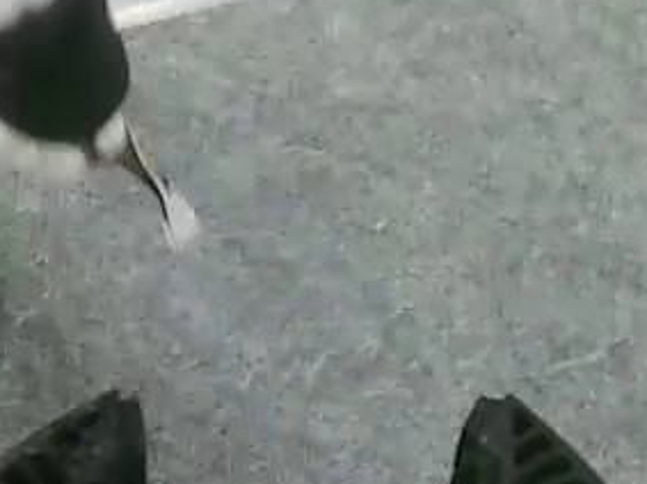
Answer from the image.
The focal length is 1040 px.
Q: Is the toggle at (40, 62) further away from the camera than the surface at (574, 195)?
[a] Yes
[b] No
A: b
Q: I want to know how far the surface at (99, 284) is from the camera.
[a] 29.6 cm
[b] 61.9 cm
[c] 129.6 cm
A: a
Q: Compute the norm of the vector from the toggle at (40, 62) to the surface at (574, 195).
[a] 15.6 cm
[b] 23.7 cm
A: b
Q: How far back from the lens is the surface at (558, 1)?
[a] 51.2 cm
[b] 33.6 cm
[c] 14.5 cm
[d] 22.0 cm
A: b
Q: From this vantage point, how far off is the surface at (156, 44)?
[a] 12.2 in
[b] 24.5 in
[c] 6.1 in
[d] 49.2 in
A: a
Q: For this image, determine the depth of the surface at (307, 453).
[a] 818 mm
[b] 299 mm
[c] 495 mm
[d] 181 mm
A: b
